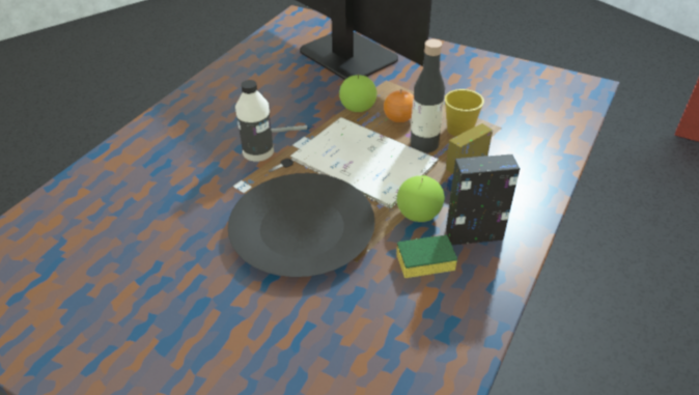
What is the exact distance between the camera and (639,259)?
7.049 feet

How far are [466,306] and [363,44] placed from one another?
84.5 centimetres

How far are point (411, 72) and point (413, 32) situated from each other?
17.2 cm

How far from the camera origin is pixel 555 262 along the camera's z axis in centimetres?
214.0

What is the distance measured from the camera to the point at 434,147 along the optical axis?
4.062ft

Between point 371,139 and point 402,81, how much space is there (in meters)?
0.255

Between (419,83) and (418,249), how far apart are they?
1.105 ft

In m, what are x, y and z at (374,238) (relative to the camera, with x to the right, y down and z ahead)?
(0.044, 0.073, 1.064)

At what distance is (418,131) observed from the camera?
1.211m

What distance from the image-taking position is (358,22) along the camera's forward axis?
144.1cm

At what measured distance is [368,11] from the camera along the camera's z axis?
139.5 centimetres

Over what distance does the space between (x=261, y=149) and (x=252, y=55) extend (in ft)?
1.432

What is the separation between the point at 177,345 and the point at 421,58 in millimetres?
796

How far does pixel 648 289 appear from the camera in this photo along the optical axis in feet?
6.725

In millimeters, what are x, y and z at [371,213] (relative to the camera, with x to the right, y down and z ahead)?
(40, 28, 1083)

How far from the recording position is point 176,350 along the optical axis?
0.897m

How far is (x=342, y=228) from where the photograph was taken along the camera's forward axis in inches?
42.42

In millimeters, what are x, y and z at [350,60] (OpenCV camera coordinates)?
(1, -340, 1502)
